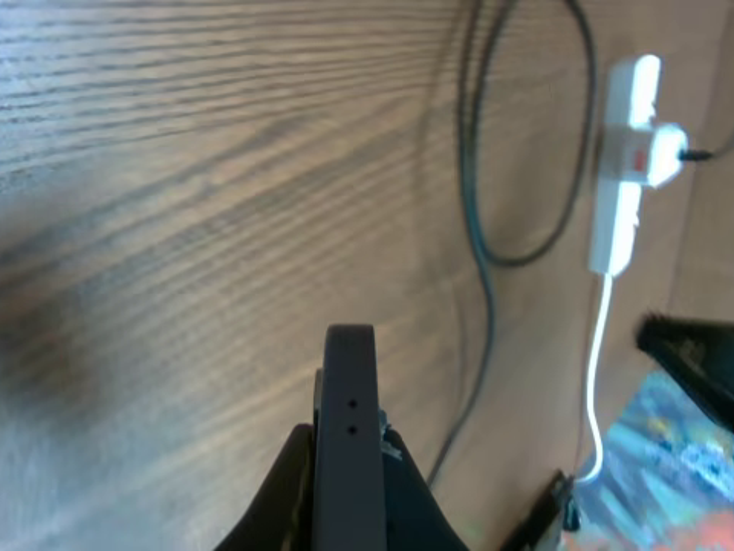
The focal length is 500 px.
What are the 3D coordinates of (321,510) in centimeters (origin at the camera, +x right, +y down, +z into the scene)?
(-0.6, 3.1, 6.6)

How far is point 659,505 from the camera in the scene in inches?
40.60

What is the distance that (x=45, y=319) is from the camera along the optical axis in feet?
0.53

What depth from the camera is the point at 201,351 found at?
0.21 meters

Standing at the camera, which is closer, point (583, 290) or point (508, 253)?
point (508, 253)

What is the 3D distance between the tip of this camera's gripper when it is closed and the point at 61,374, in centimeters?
12.7

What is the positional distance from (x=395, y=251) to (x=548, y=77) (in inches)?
7.64

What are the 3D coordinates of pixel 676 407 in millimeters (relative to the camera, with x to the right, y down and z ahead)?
(586, 250, 946)

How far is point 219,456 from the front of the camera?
0.23 metres

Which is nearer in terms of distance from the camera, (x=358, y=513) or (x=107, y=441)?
(x=358, y=513)

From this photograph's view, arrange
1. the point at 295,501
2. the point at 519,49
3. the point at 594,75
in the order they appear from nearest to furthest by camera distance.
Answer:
the point at 295,501, the point at 519,49, the point at 594,75

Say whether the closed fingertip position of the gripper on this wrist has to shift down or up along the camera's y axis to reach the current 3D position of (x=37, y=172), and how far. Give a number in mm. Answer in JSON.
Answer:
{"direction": "up", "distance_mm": 66}

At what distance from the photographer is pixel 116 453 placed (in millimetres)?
192

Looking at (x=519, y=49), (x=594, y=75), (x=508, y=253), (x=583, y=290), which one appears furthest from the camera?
(x=583, y=290)

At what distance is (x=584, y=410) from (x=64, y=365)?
64.3 cm

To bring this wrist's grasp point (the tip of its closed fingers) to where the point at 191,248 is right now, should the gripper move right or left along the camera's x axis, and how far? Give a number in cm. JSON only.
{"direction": "left", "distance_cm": 6.6}

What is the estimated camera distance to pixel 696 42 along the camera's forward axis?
0.61 meters

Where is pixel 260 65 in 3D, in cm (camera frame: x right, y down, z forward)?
(-4.2, -8.4, 19.7)

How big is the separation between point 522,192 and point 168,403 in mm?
292

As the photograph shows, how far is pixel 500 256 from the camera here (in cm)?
38.1

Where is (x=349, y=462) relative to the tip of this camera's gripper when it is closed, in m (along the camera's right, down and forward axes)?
(0.001, -0.007, -0.023)

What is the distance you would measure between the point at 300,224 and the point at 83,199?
9.4 centimetres

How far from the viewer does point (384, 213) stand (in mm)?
272

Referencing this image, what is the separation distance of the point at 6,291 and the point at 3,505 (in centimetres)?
7.6

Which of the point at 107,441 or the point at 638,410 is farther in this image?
the point at 638,410

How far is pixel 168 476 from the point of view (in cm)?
21.2

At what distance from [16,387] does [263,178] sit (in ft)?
0.39
